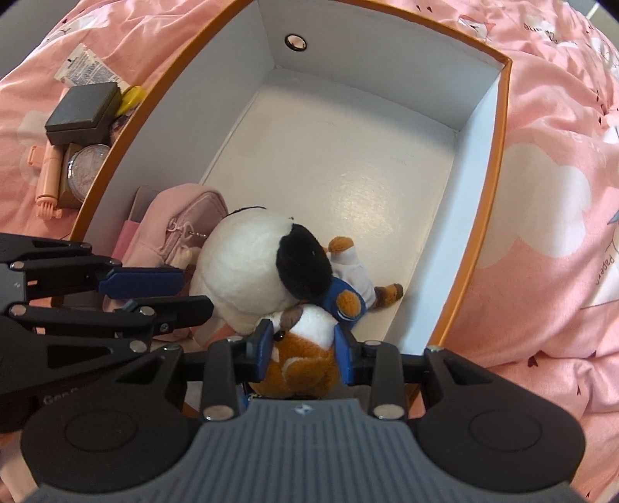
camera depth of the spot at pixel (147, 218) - 0.17 m
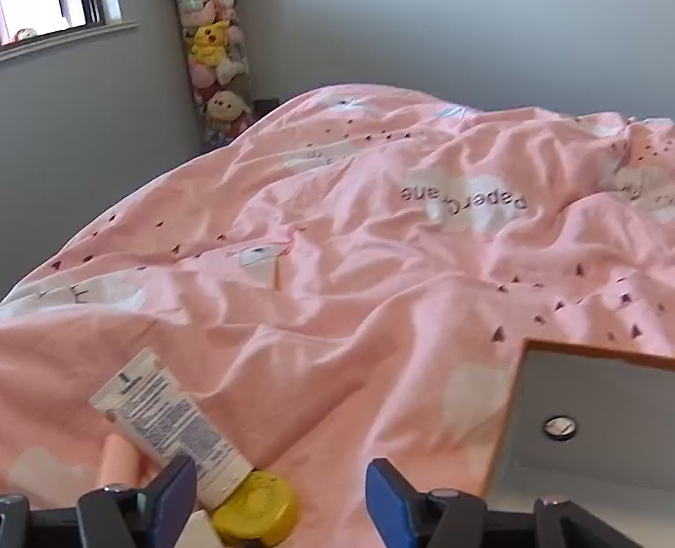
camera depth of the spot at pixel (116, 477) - 0.28 m
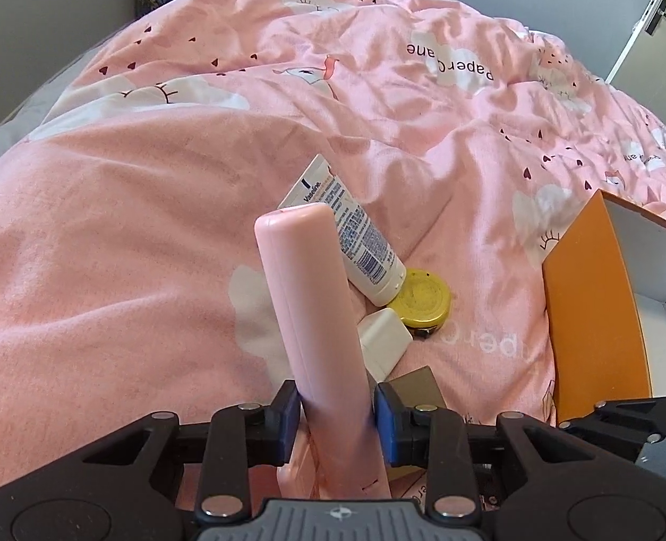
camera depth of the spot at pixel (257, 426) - 0.10 m
